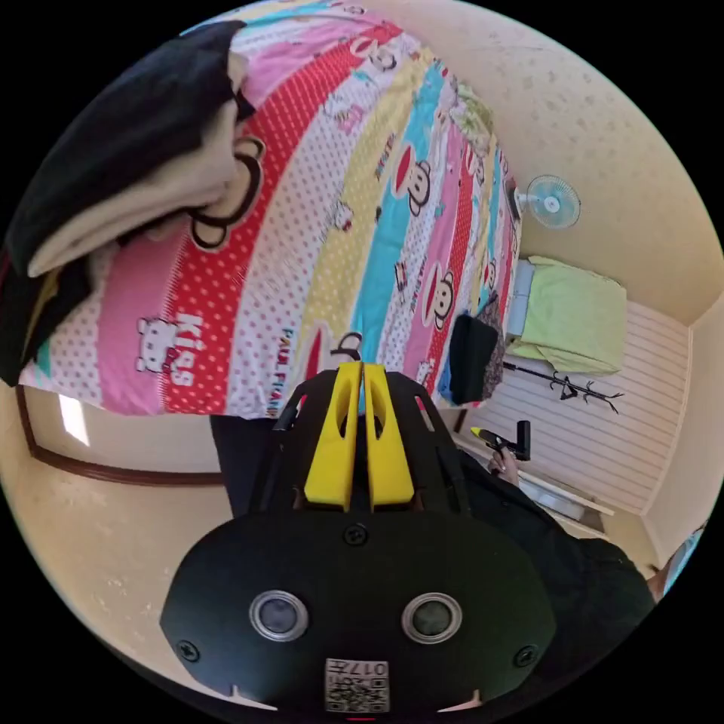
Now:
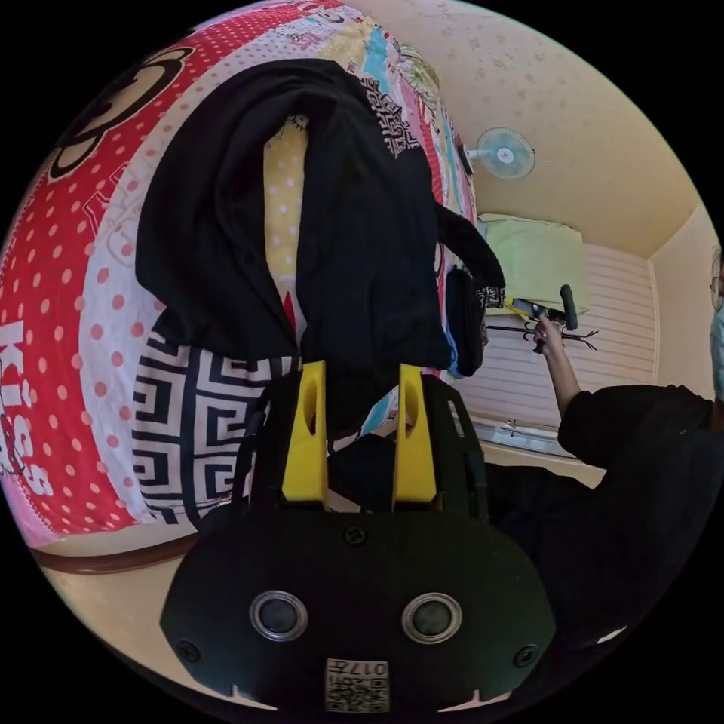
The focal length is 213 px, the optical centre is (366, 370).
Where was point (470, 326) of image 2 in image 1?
[467, 365]
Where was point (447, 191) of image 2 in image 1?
[475, 244]
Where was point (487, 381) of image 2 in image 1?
[505, 421]
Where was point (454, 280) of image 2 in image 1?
[461, 323]
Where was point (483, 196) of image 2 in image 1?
[531, 240]
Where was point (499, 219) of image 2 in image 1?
[547, 264]
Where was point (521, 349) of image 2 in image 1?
[545, 397]
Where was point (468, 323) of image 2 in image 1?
[466, 361]
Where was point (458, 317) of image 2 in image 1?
[458, 355]
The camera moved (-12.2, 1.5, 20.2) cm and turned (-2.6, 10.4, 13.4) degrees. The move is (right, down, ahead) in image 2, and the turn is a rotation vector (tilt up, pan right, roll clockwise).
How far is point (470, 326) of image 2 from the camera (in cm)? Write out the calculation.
Match in image 1: (467, 365)
Lens distortion: too large to triangulate
Depth ~ 69.8 cm
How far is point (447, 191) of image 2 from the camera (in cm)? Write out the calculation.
Match in image 1: (475, 244)
Lens distortion: too large to triangulate
Depth ~ 64.6 cm
